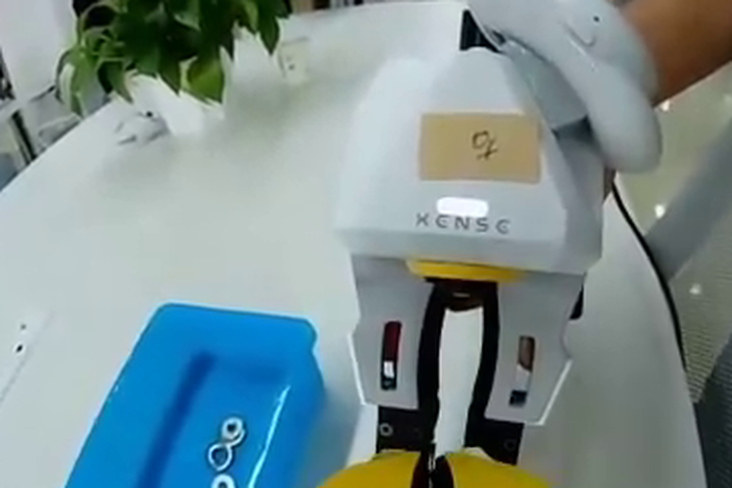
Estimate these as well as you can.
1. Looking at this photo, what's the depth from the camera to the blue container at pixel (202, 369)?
272 millimetres.
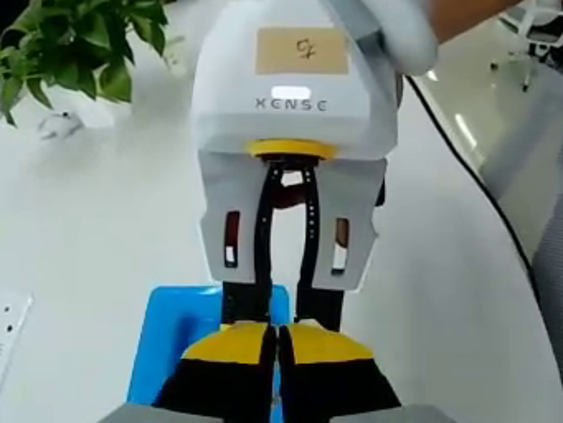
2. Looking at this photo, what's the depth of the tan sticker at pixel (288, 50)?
94 millimetres.
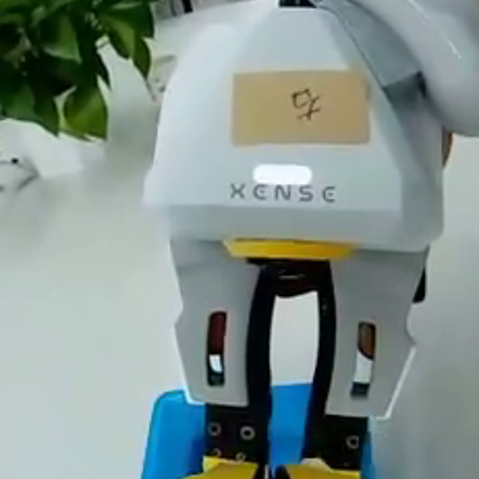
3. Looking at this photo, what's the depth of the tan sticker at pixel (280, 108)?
81 millimetres.
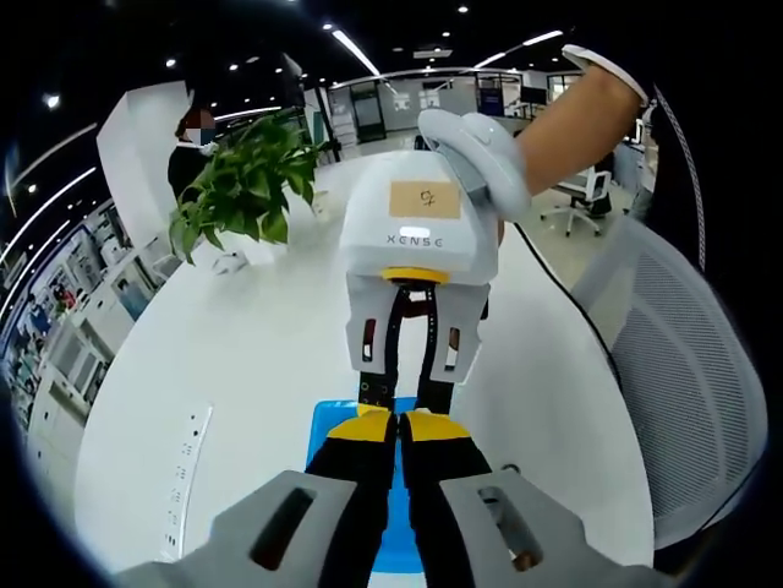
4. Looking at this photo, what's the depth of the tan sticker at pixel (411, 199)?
91 millimetres.
